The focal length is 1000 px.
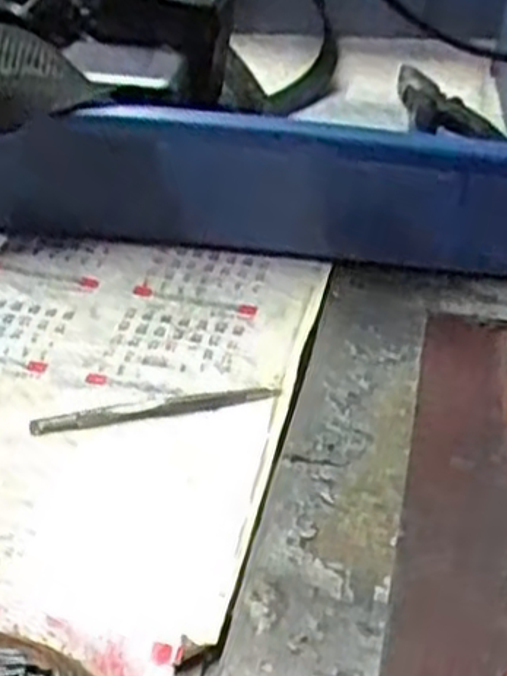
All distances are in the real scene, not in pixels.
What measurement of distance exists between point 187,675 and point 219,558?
0.054 meters

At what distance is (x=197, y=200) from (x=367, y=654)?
0.834 feet

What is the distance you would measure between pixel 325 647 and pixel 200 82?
0.398 meters

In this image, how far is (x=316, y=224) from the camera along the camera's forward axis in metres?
0.517

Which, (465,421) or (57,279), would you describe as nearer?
(465,421)

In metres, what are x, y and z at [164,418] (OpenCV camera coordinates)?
(-0.038, 0.034, 0.423)

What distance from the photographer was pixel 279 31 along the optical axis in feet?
2.390

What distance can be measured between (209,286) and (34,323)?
9.0 cm

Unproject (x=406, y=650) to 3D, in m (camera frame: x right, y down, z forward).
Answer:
(0.052, 0.107, 0.340)

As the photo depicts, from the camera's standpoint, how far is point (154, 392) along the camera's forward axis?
43.6 centimetres

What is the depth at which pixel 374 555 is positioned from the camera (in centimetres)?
37.6

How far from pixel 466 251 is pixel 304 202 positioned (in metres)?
0.085

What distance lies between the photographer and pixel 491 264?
1.719 feet

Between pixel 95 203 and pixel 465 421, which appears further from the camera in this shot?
pixel 95 203

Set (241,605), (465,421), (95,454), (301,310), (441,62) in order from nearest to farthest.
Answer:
(241,605)
(95,454)
(465,421)
(301,310)
(441,62)

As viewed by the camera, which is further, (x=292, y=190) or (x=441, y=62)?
(x=441, y=62)

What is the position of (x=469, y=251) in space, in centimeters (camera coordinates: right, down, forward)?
(10.7, -4.2, 51.7)

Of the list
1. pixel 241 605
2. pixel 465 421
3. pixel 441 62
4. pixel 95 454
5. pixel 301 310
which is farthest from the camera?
pixel 441 62

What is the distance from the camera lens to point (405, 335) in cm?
48.3

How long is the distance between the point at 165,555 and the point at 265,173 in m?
0.211

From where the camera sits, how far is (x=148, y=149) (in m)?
0.493

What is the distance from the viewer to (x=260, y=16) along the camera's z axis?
2.376 ft

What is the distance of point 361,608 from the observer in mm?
356
